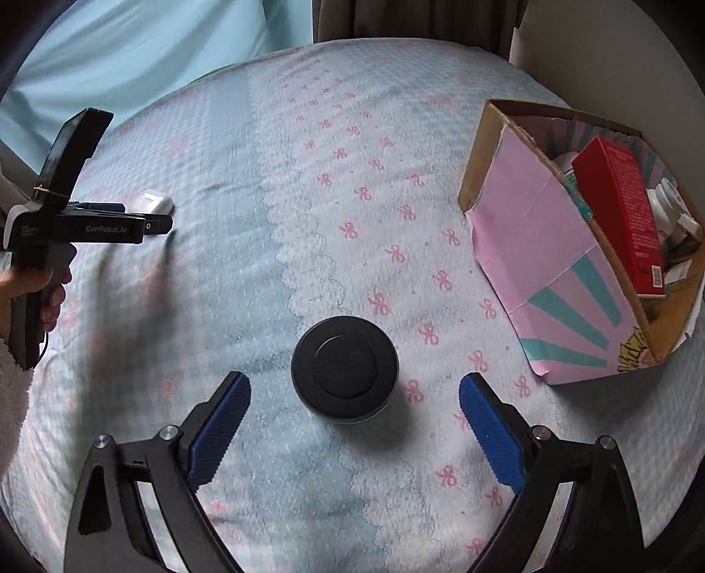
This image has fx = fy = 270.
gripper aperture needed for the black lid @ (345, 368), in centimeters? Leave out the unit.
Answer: 5.4
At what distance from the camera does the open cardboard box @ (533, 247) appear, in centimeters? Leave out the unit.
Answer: 12.8
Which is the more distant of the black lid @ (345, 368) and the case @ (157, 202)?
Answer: case
